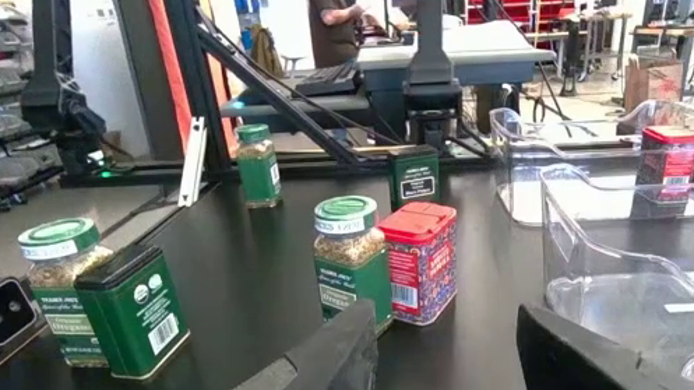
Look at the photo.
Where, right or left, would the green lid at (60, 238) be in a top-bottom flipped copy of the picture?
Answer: left
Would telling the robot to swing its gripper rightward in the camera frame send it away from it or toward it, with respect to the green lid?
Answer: away from it
